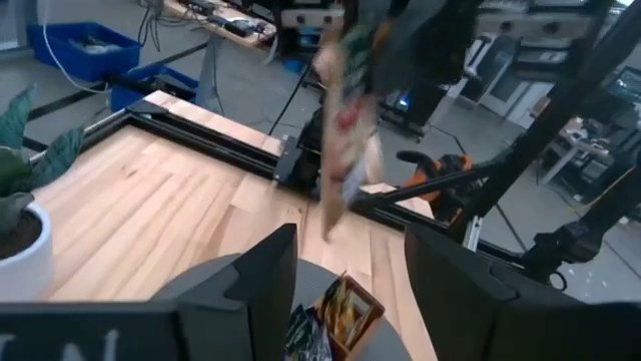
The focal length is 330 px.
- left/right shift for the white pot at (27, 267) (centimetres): left by 29.4
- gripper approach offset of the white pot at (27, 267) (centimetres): 16.4
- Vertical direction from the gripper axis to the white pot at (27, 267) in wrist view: down
